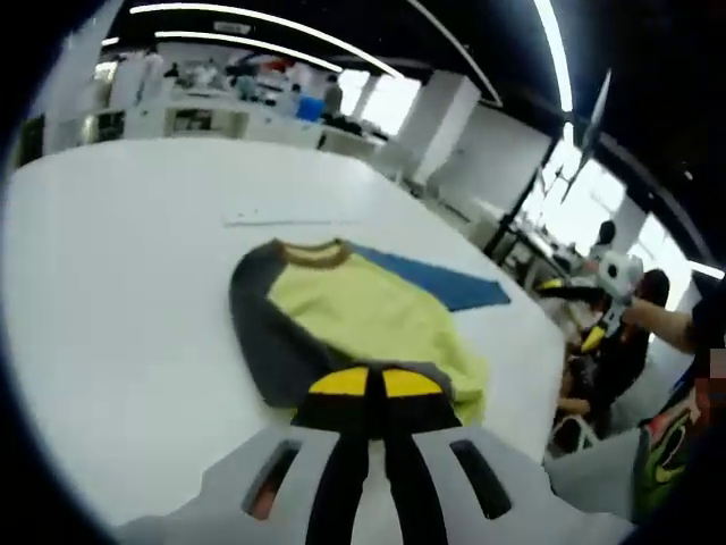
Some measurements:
How far does the surface at x=348, y=68 lie from the point of view of this shot? Report lengths in centimeters. Tell me briefly.
Maybe 497.7 cm.

Tell me the distance between the grey sleeve at x=268, y=341 and the blue template at x=444, y=284. Report lengths in centimeters. Tell me briefly.
About 36.3 cm apart.

So how far is the surface at x=258, y=203 from the surface at x=336, y=119? Report lengths in centimeters. Answer in a sentence.
My estimate is 252.1 cm.

Which of these two is further from the camera: the grey sleeve at x=268, y=341, the blue template at x=444, y=284? Tell me briefly.
the blue template

Guess how far the surface at x=404, y=194 is from the lens. Report lengths in centimeters. Tell me briefly.
Around 93.9 cm.

What's the range from the camera to the surface at x=336, y=119? Report lengths in centimeters. Tell me briefly.
238.2 cm from the camera.

